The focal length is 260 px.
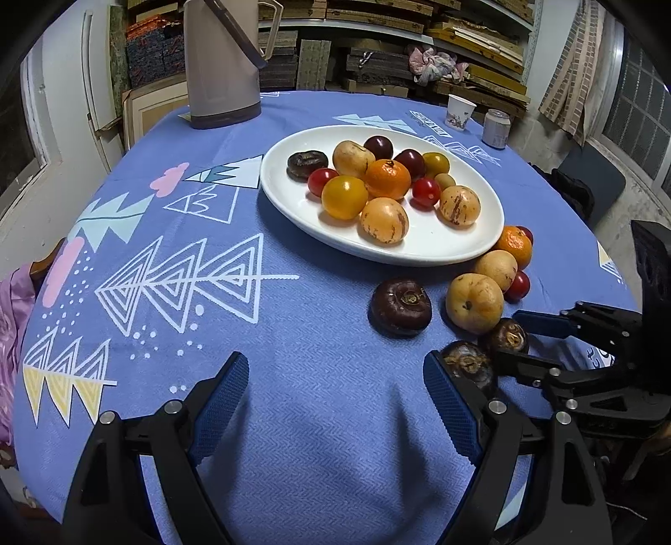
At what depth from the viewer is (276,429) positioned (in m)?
0.13

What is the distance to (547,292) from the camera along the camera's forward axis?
0.21m

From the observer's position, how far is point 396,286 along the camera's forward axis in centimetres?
16.9

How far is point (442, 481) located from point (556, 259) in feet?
0.99

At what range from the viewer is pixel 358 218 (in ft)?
0.74

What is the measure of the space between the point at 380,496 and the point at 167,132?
0.64 meters

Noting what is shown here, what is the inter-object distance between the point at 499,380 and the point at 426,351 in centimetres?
6.3

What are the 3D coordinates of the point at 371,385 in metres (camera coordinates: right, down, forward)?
(0.021, 0.060, 0.147)

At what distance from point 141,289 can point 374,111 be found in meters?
0.57

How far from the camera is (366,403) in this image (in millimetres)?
140

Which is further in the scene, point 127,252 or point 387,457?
point 127,252

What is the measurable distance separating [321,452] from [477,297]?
5.36 inches

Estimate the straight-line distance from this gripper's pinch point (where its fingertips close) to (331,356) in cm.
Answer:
2.9

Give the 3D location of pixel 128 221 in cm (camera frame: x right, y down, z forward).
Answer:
(-23.7, -7.3, 21.7)

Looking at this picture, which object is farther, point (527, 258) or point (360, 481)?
point (527, 258)

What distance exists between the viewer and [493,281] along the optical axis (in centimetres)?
15.8

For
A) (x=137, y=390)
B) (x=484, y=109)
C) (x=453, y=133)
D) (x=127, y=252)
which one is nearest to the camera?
(x=137, y=390)

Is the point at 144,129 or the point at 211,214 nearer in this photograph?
the point at 211,214

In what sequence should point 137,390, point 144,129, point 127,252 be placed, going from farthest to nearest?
point 144,129 > point 127,252 > point 137,390

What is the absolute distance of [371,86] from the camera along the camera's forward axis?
111.8 cm

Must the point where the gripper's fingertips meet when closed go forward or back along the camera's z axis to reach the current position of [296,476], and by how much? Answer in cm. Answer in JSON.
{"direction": "back", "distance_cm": 2.1}

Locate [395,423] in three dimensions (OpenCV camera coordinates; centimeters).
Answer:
(3.5, 8.1, 13.3)

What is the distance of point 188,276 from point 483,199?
30.9 cm

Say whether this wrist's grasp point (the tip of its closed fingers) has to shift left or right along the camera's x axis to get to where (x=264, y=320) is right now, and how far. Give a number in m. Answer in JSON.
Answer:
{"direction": "left", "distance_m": 0.048}

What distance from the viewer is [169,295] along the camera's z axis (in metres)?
0.17

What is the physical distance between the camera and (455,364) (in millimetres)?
140

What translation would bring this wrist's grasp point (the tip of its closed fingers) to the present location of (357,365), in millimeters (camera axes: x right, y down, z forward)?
(13, 15, 25)
